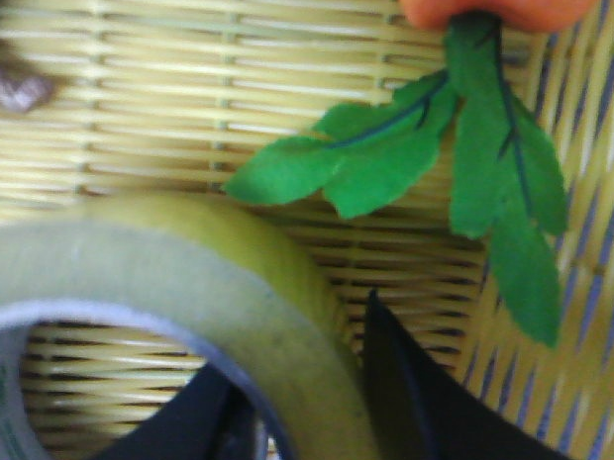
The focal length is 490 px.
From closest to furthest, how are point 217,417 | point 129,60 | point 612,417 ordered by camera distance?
point 217,417, point 612,417, point 129,60

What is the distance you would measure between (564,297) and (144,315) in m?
0.09

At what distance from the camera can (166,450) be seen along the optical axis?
6.6cm

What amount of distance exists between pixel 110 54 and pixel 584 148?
4.58 inches

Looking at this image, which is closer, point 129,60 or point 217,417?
point 217,417

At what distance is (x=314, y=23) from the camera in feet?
0.40

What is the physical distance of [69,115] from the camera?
12.6cm

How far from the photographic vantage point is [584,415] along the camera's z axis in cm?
10.7

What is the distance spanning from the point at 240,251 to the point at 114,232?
0.02 m

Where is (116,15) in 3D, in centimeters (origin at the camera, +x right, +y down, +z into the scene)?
(-4.8, -5.4, 12.3)

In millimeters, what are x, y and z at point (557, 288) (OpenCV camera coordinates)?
(55, 13, 109)

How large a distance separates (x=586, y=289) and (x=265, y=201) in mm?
74

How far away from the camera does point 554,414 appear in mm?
114

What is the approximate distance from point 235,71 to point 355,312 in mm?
72

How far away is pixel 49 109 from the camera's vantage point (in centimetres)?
12.6

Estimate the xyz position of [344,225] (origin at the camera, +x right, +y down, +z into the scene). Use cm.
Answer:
(1.0, -0.1, 13.3)

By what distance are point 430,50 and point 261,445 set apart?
101 millimetres

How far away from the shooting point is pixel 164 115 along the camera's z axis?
12.7cm

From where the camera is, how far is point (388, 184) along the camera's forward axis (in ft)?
0.36

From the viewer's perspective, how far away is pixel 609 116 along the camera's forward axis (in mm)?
104

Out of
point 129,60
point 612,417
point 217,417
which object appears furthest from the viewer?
point 129,60

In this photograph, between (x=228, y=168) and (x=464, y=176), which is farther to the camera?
(x=228, y=168)

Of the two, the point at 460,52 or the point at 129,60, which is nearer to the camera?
the point at 460,52
